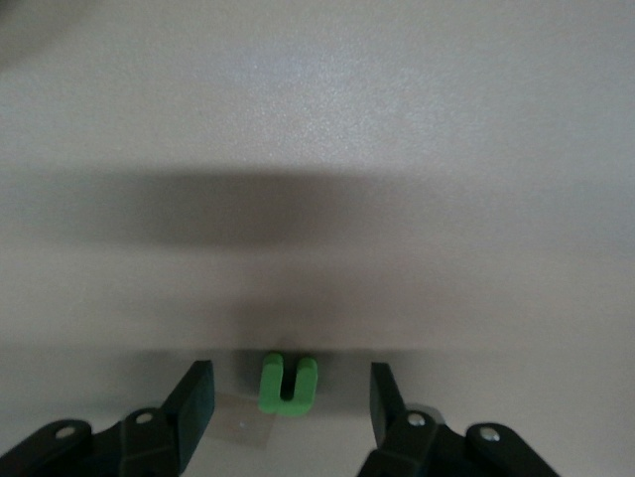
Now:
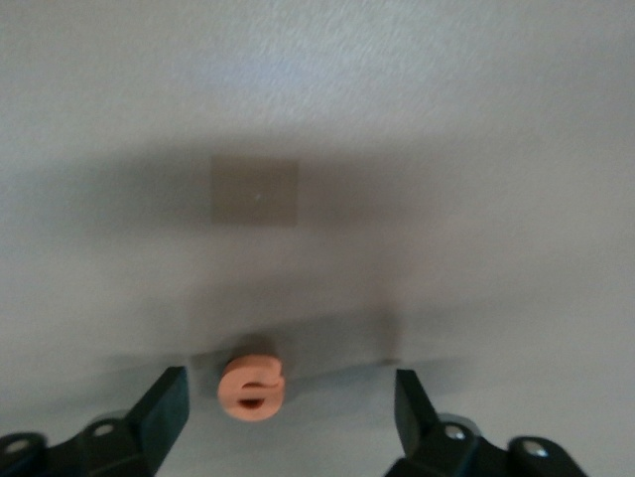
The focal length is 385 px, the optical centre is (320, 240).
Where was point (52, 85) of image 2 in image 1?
[109, 323]
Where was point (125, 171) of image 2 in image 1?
[146, 389]
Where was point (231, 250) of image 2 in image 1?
[213, 458]
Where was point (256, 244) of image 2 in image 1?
[233, 458]
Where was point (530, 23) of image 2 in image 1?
[463, 353]
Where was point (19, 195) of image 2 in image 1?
[57, 389]
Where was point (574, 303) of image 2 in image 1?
out of view
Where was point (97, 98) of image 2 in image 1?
[140, 338]
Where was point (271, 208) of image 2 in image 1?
[251, 435]
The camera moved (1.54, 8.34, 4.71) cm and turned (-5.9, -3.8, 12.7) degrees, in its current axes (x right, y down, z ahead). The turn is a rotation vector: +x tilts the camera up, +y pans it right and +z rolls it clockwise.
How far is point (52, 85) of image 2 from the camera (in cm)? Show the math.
Same point in image 1: (109, 323)
Lens distortion: small
Corrected for the turn = (109, 323) rotated by (5.9, 3.8, -12.7) degrees = (163, 320)
Parallax in y = 320 − 85 = 235 px
Pixels from centre = 320 − 240 = 80 px
Depth = (focal length × move down − pixels from centre × move ahead) ÷ parallax = (385 × 8.34 − 80 × 4.71) ÷ 235 = (3210.9 − 376.8) ÷ 235 = 2834.1 ÷ 235 = 12.1 cm
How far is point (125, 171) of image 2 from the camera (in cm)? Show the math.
Same point in image 1: (146, 389)
Lens distortion: small
Corrected for the turn = (146, 389) rotated by (5.9, 3.8, -12.7) degrees = (212, 372)
Parallax in y = 372 − 171 = 201 px
Pixels from centre = 372 − 240 = 132 px
Depth = (focal length × move down − pixels from centre × move ahead) ÷ parallax = (385 × 8.34 − 132 × 4.71) ÷ 201 = (3210.9 − 621.72) ÷ 201 = 2589.18 ÷ 201 = 12.9 cm
